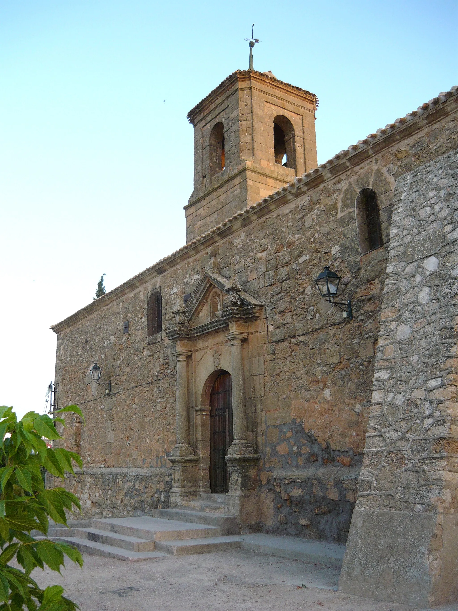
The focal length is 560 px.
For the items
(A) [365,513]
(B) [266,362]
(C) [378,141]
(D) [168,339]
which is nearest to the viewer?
(A) [365,513]

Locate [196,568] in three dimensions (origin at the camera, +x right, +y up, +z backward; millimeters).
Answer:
(-313, -2544, -5418)

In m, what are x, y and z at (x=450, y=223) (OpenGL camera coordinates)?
(1.91, 0.71, -4.84)

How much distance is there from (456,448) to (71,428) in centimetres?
1196

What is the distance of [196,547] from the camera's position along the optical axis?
20.5 feet

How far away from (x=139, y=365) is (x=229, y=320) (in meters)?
3.87

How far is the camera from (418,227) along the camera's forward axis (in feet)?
16.9

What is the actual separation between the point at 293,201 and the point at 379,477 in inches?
177

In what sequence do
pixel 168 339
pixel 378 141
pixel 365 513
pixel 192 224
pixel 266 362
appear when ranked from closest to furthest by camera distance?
pixel 365 513 < pixel 378 141 < pixel 266 362 < pixel 168 339 < pixel 192 224

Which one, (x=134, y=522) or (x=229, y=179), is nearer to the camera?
(x=134, y=522)

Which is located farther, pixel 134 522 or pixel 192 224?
pixel 192 224

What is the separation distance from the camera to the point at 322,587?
441cm

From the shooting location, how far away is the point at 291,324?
7.41 m

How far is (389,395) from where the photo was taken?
448cm

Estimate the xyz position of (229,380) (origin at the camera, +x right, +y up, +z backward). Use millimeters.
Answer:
(9, -1167, -8719)

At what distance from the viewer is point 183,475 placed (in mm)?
8828

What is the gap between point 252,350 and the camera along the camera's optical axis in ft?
26.4

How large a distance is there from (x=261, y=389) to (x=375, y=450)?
3521mm

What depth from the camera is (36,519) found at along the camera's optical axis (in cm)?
207

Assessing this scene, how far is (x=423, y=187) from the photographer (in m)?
5.45

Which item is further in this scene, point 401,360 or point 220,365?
point 220,365

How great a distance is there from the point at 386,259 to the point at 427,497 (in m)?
3.05

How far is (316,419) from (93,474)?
24.3ft
